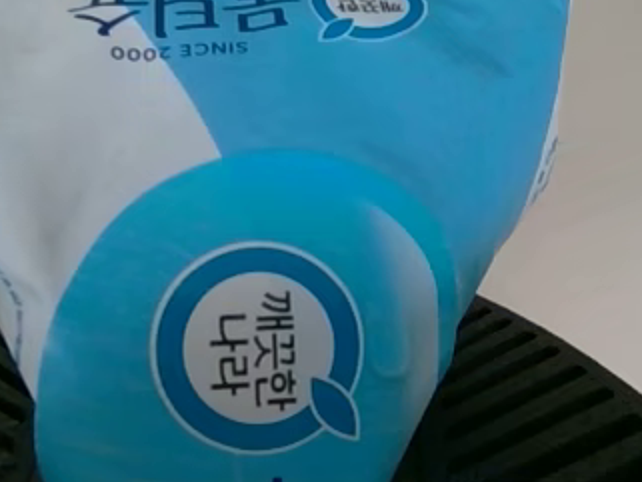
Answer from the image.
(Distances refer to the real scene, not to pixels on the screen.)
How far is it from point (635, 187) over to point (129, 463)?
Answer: 0.128 metres.
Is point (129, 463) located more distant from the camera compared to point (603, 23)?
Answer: No.
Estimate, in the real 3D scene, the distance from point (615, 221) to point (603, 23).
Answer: 0.042 metres.
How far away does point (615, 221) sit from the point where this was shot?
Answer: 0.167 metres.
